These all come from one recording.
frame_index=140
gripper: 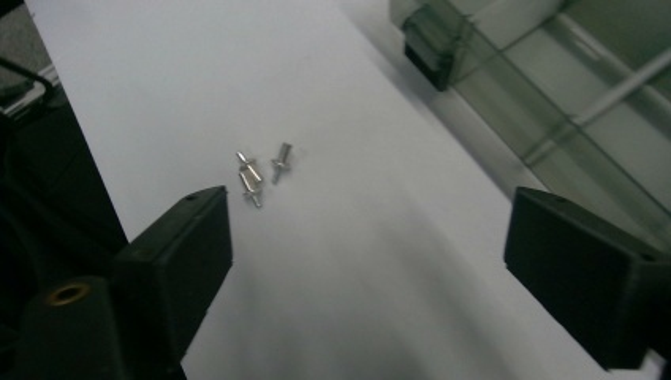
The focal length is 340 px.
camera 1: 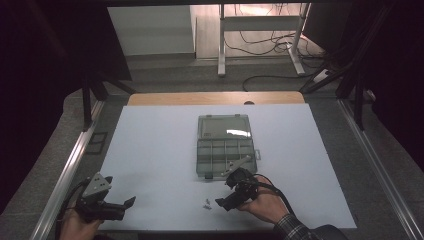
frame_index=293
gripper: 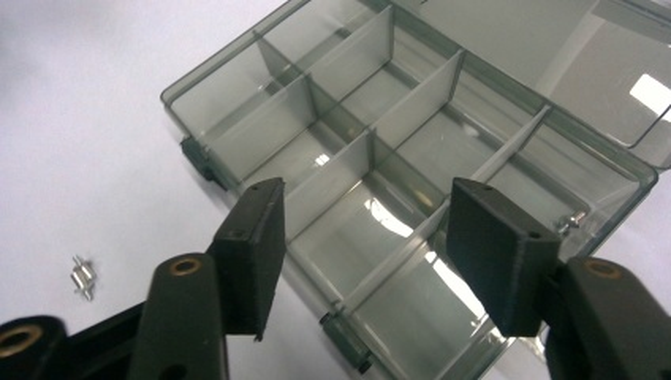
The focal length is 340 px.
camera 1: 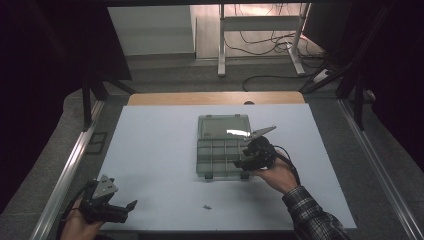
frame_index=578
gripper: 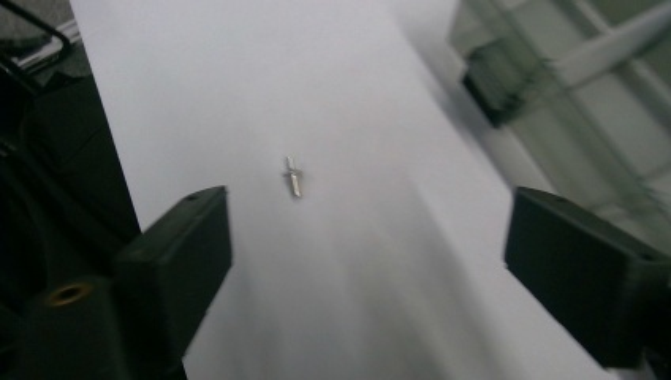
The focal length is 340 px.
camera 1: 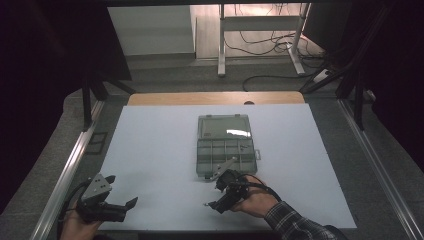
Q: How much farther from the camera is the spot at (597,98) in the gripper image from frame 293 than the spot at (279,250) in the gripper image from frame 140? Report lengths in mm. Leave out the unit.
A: 40
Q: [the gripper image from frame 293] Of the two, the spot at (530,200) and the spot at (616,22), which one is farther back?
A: spot at (616,22)
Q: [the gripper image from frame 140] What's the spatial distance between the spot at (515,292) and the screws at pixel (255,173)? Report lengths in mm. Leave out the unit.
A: 119
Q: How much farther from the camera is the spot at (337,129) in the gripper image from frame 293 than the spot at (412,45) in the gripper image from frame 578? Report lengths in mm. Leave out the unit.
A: 30
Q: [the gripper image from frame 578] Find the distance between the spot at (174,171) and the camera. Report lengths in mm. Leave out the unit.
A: 160
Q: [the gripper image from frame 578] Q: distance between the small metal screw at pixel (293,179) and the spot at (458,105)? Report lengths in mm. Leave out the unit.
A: 80
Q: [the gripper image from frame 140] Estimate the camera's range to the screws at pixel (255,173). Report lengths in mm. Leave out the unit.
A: 159
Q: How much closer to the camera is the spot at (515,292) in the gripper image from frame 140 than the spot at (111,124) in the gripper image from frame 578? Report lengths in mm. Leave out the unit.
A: 39
